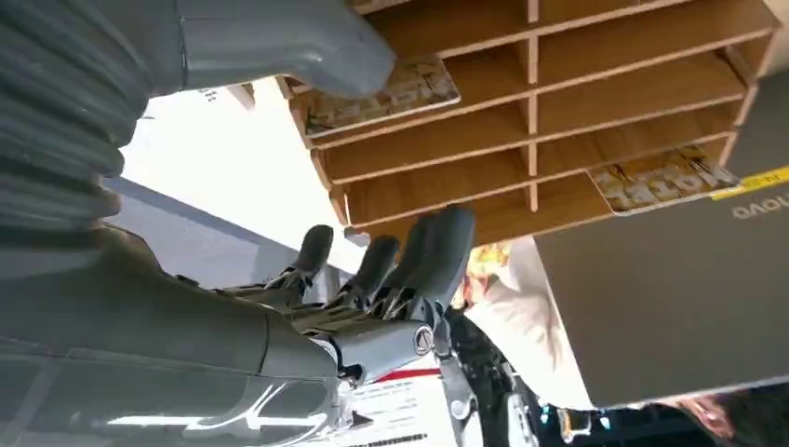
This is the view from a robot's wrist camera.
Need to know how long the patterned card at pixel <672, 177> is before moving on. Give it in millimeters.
53 millimeters end to end.

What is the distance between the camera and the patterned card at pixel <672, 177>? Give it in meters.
Its depth is about 0.187 meters.

